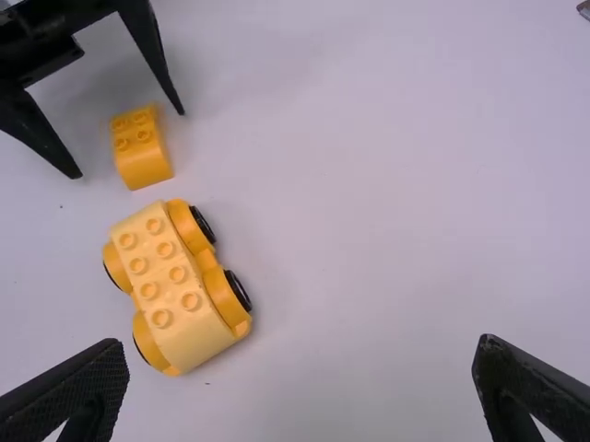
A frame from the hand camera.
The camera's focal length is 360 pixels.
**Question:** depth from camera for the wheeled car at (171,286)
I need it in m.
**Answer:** about 0.18 m

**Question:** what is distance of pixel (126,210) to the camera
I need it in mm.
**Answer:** about 247 mm

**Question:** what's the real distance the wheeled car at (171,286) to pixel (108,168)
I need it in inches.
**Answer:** about 5 in

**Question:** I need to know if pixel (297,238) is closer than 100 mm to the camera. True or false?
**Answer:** false

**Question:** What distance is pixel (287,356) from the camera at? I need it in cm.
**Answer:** about 20 cm

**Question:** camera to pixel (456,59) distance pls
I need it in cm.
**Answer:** about 27 cm

